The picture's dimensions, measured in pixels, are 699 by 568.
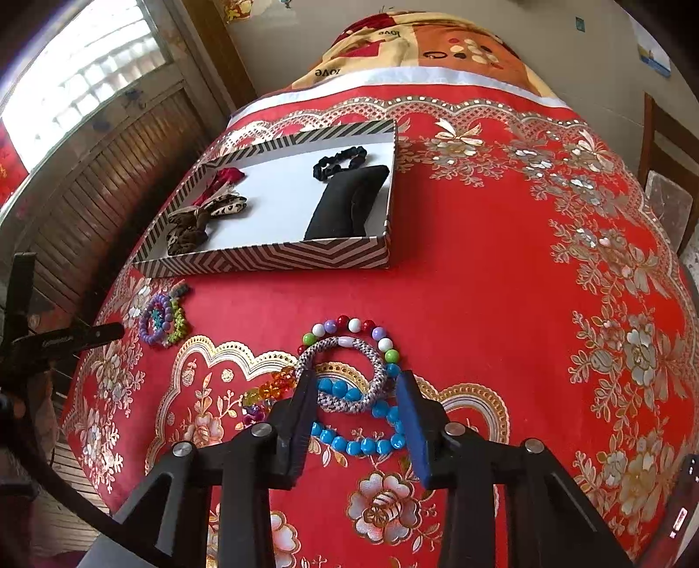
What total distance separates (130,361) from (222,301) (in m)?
0.15

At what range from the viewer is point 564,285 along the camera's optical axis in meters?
0.17

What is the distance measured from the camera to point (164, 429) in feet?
0.60

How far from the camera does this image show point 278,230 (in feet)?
0.86

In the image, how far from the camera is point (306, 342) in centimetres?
18.7

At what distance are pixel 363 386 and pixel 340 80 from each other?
0.51 metres

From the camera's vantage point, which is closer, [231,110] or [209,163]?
[209,163]

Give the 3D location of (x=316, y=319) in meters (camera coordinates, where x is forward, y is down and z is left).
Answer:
(0.202, 0.007, 0.026)

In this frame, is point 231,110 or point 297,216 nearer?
point 297,216

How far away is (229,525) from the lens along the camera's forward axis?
40mm

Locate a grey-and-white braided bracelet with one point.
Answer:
[341, 376]

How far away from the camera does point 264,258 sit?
0.22 metres

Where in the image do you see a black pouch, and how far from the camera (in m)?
(345, 203), 0.209 m

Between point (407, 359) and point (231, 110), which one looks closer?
point (407, 359)

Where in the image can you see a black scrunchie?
[341, 160]

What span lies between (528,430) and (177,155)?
2.772ft

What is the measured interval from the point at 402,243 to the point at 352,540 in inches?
8.82

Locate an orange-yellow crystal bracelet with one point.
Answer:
(267, 389)

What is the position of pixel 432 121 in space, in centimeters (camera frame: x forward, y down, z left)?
(31.3, -27.9, -11.9)

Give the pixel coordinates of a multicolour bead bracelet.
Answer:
(354, 326)

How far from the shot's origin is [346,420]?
161mm

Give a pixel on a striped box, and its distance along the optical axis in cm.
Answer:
[271, 258], 21.5 cm

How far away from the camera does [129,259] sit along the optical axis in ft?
1.16
